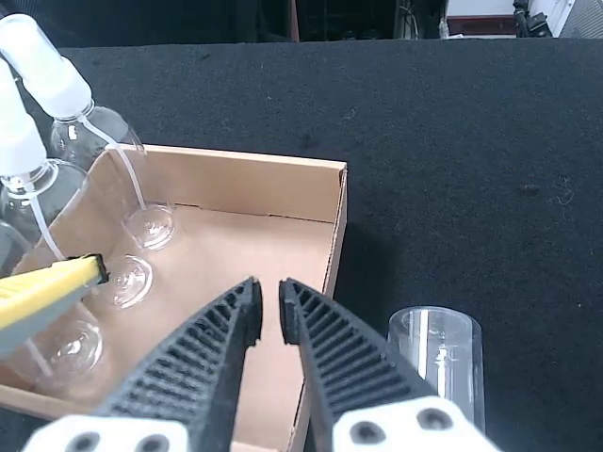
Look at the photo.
For this image, determine the depth of the box floor at (x=236, y=255). [m] Use a full sentence. -> The box floor at (x=236, y=255) is at a depth of 0.282 meters.
Find the distance between the point at (x=219, y=228) and the camera. [m] Tell me briefly. -> The depth of the point at (x=219, y=228) is 0.296 meters.
What distance separates the point at (x=353, y=234) from the camera, in m? Use a full sentence. -> The image puts the point at (x=353, y=234) at a depth of 0.265 meters.
How far into the scene is the point at (x=378, y=238), counting from the camera, in m? Use a full sentence. -> The camera sees the point at (x=378, y=238) at a depth of 0.260 meters.
distance from camera to the point at (x=279, y=221), in m? Use a full sentence. -> In camera coordinates, the point at (x=279, y=221) has a depth of 0.294 meters.
Estimate the true distance between the point at (x=219, y=228) and the point at (x=279, y=221). [m] Use a full sentence. -> The segment joining the point at (x=219, y=228) and the point at (x=279, y=221) has a length of 0.042 meters.
Please report the distance between the lens and the point at (x=149, y=253). [m] Use a full sentence. -> The point at (x=149, y=253) lies at roughly 0.288 meters from the camera.
